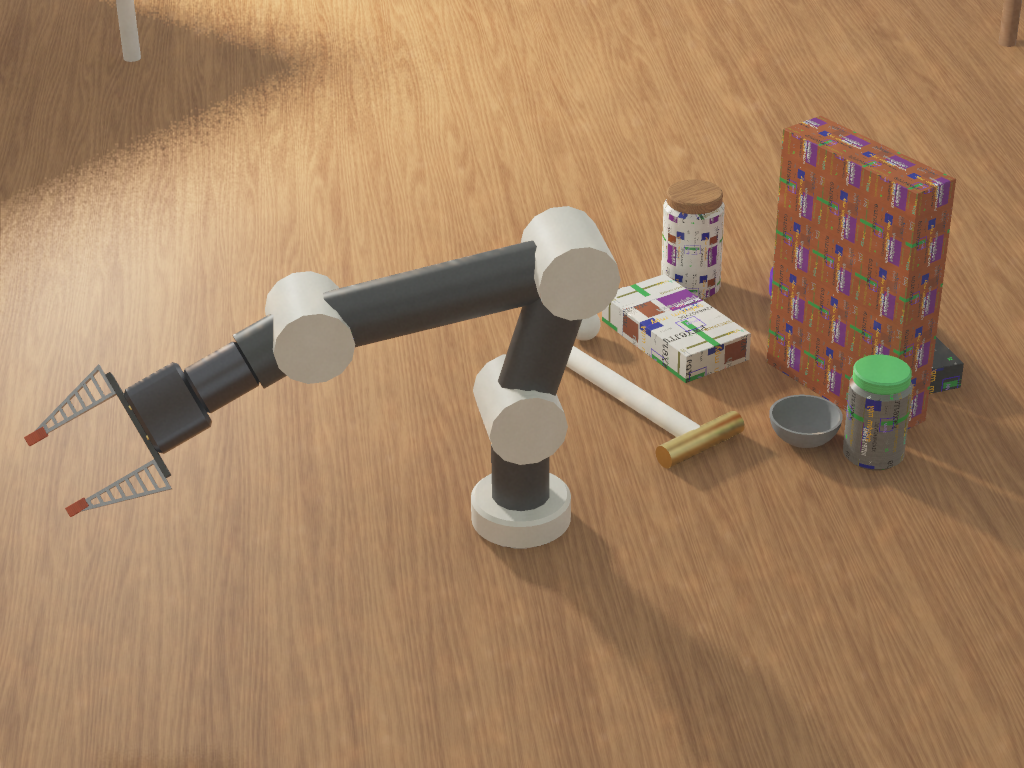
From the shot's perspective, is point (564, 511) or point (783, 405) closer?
point (564, 511)

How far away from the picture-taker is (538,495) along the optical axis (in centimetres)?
194.2

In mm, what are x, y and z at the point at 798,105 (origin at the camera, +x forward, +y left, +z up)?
(2866, -437, 425)

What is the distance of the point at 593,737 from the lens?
5.612 ft

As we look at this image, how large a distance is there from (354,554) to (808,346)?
59.6 cm

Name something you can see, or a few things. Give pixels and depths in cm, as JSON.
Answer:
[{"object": "jar", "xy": [877, 412], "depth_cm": 201.0}, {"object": "box", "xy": [856, 260], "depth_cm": 205.4}]

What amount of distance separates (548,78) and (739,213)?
0.531m

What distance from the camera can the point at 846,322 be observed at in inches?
82.77

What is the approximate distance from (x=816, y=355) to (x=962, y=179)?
61.7 cm

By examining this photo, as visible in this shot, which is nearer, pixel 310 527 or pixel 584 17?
pixel 310 527

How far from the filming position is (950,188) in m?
1.973

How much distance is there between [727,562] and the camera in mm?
1924

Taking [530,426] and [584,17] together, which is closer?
[530,426]

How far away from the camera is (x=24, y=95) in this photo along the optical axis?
9.633 ft

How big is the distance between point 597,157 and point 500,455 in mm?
939

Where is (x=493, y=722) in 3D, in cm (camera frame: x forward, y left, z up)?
(172.9, 1.7, -31.2)

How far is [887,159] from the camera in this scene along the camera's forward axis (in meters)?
2.012

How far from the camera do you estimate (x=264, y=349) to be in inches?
72.45
